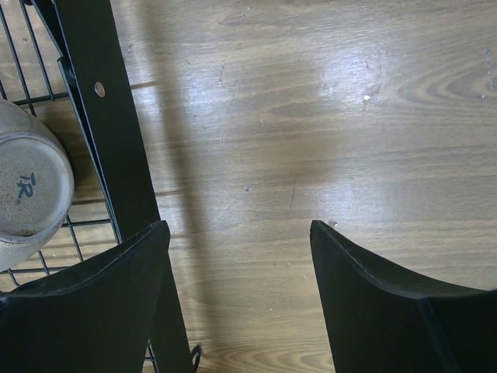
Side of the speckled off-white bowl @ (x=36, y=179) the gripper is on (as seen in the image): right
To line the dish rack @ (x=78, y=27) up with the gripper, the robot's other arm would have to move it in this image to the right.
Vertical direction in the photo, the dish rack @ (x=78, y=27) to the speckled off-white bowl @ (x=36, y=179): down.
